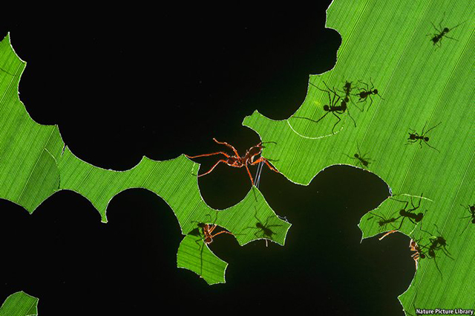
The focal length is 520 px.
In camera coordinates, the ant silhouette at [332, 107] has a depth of 8.6 centimeters.
